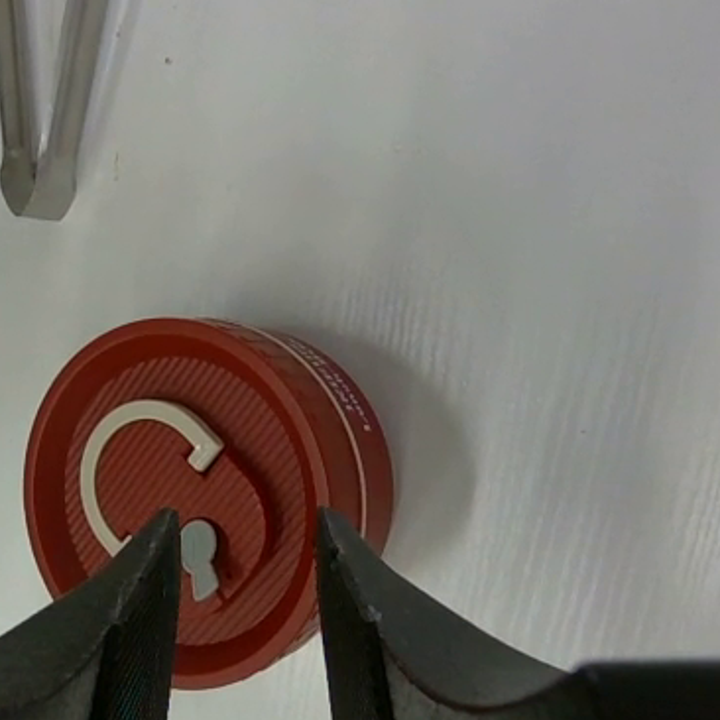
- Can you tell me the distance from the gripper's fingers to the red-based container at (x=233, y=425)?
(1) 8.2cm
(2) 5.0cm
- (1)
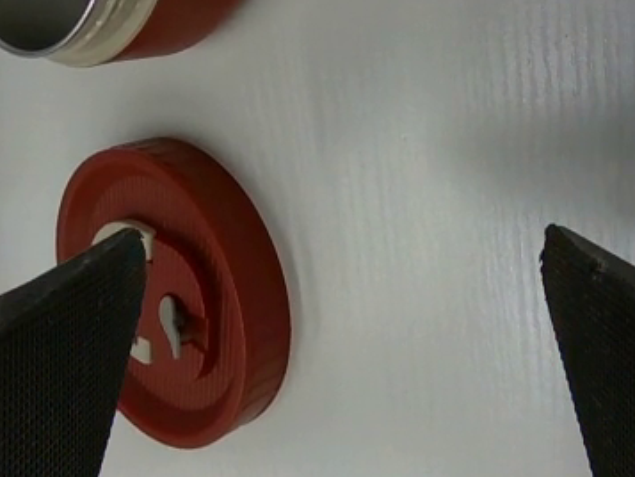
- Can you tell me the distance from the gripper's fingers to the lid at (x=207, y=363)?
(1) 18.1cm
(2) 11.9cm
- (2)
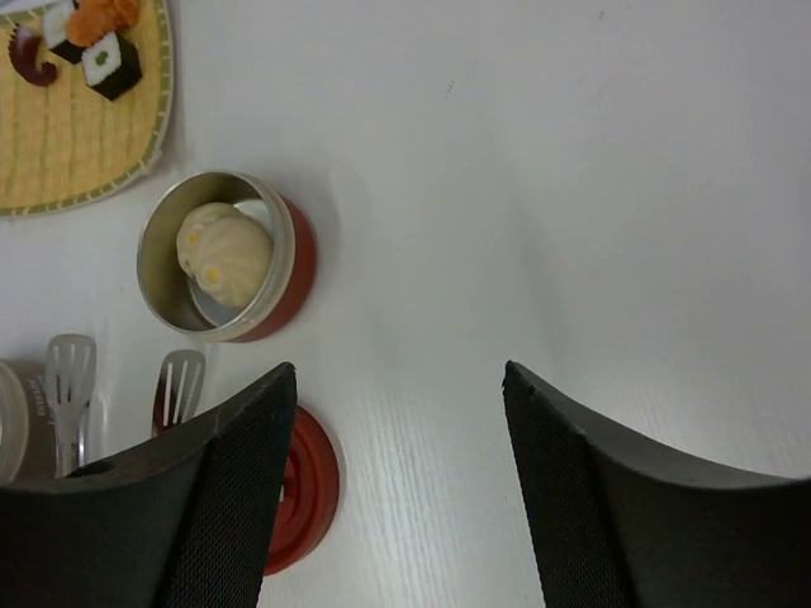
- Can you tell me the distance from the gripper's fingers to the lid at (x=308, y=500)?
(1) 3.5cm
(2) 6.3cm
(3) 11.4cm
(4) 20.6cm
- (4)
